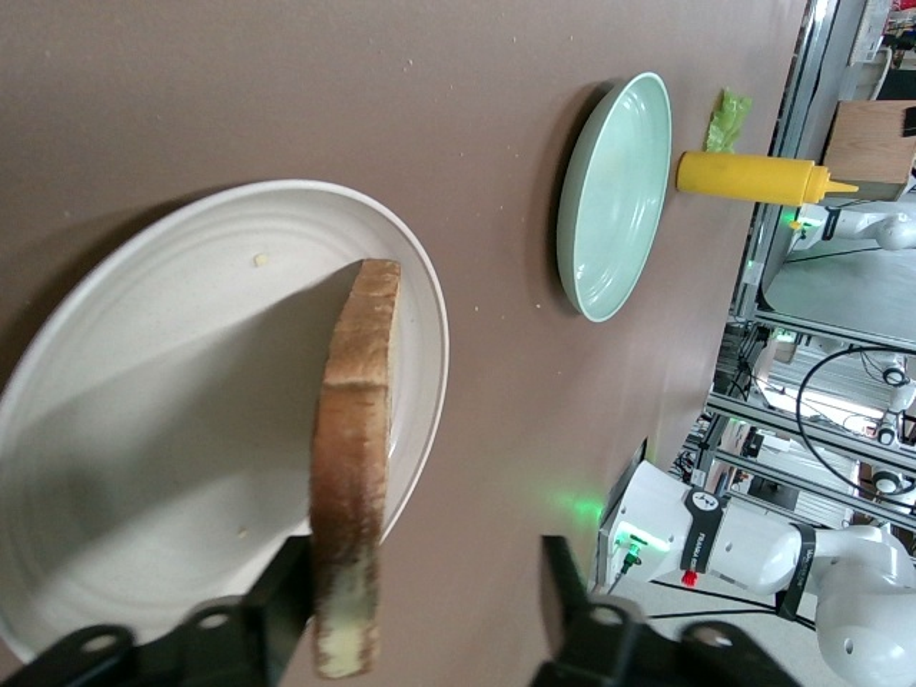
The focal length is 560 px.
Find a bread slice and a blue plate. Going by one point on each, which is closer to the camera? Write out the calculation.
Bread slice: pixel (354, 401), depth ≈ 15.0 cm
Blue plate: pixel (616, 182), depth ≈ 49.4 cm
Depths: 15.0 < 49.4
Closer: bread slice
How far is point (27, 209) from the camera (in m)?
0.152
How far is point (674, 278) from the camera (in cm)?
81.8
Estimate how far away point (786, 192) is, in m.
0.594
